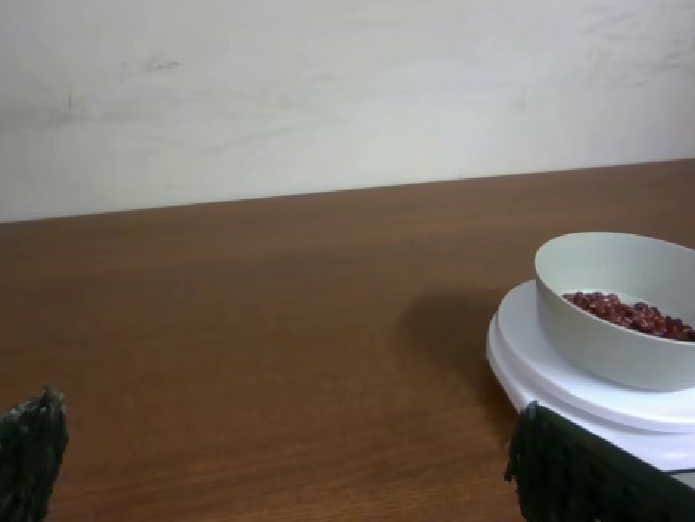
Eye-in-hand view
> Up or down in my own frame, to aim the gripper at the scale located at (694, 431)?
The gripper should go down.
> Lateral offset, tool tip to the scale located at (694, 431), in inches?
Estimate: 8.6 in to the right.
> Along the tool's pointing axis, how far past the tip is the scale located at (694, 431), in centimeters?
Looks like 12.1 cm.
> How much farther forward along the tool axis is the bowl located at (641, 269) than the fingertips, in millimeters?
Still 224 mm.
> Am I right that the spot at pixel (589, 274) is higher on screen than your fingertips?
Yes.
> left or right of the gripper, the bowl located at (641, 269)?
I'm going with right.
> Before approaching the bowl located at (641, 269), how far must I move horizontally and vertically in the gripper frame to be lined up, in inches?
Move the gripper 9.5 in to the right and 3.2 in down.
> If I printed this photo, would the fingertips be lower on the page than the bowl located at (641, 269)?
Yes.
